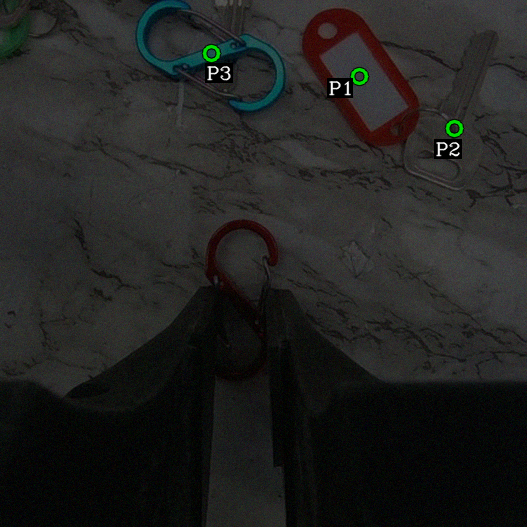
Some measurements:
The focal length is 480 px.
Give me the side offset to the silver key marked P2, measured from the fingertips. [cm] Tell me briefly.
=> 6.4 cm to the right, approximately.
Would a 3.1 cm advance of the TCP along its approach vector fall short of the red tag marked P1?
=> yes
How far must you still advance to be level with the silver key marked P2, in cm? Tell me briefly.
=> About 3.4 cm, forward only.
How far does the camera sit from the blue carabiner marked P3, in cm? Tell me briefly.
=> Roughly 14.8 cm from the viewpoint.
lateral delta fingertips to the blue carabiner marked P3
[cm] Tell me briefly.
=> 0.9 cm to the left, roughly.
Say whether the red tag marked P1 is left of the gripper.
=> no
